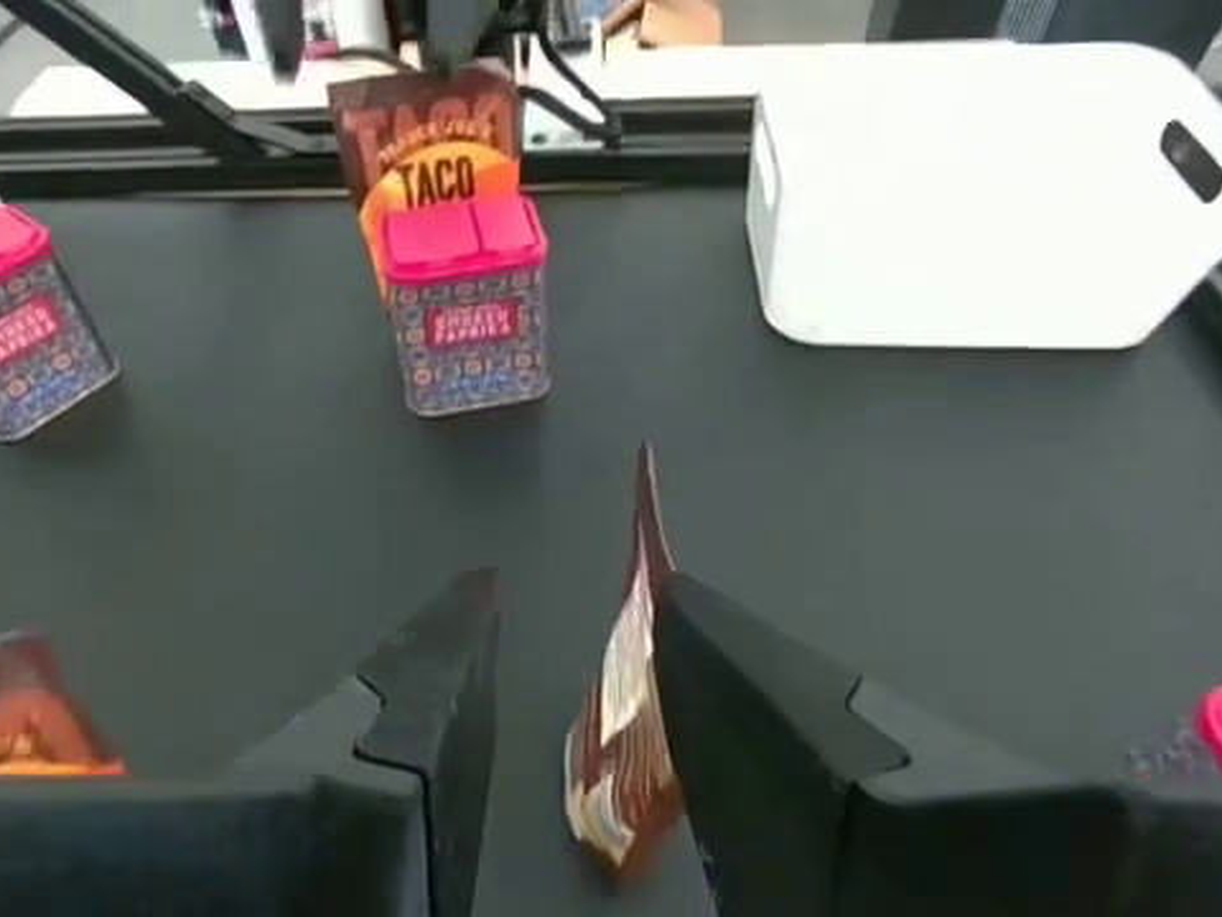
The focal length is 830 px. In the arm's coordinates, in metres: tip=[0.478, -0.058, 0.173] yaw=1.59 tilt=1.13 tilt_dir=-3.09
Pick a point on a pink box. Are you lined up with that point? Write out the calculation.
Pink box: pixel (467, 301)
Spot straight below the gripper: below the image
Gap right in the image ≈ -0.032 m
Gap up in the image ≈ 0.219 m
Image right, in the arm's axes = (cos(yaw), sin(yaw)) = (cos(1.59), sin(1.59)) = (-0.019, 1.000)
Image up, in the arm's axes = (-sin(yaw), cos(yaw)) = (-1.000, -0.019)
Move = gap right · image right + gap up · image up = -0.032 · (-0.019, 1.000) + 0.219 · (-1.000, -0.019) = (-0.218, -0.036) m
Target = tip + move = (0.478, -0.058) + (-0.218, -0.036) = (0.260, -0.094) m
Length of the move = √((-0.218)² + (-0.036)²) = 0.221 m
Lined up (within 0.02 m)? 0.221 ≥ 0.02, so no
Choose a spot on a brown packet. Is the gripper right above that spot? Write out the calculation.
Brown packet: pixel (439, 149)
Spot straight below the gripper: below the image
Gap right in the image ≈ -0.042 m
Gap up in the image ≈ 0.272 m
Image right, in the arm's axes = (cos(yaw), sin(yaw)) = (cos(1.59), sin(1.59)) = (-0.019, 1.000)
Image up, in the arm's axes = (-sin(yaw), cos(yaw)) = (-1.000, -0.019)
Move = gap right · image right + gap up · image up = -0.042 · (-0.019, 1.000) + 0.272 · (-1.000, -0.019) = (-0.271, -0.047) m
Target = tip + move = (0.478, -0.058) + (-0.271, -0.047) = (0.207, -0.105) m
Length of the move = √((-0.271)² + (-0.047)²) = 0.275 m
Lined up (within 0.02 m)? 0.275 ≥ 0.02, so no
